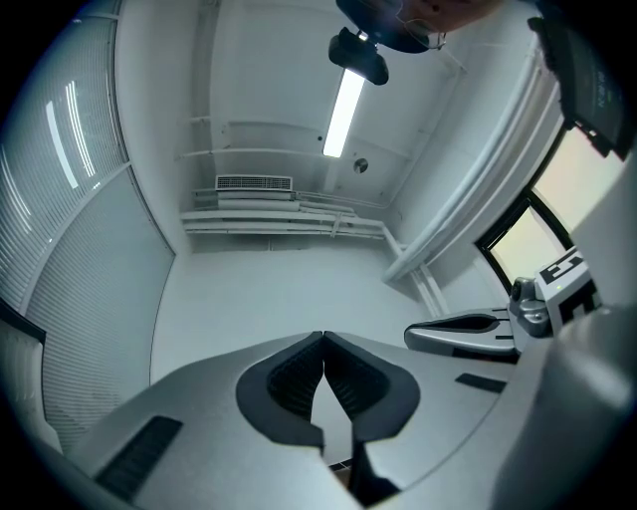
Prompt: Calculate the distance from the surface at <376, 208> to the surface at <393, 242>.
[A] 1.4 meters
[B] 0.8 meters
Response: [B] 0.8 meters

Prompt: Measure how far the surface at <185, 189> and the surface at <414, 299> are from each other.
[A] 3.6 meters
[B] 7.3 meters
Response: [A] 3.6 meters

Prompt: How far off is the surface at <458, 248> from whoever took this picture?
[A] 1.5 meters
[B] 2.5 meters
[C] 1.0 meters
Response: [A] 1.5 meters

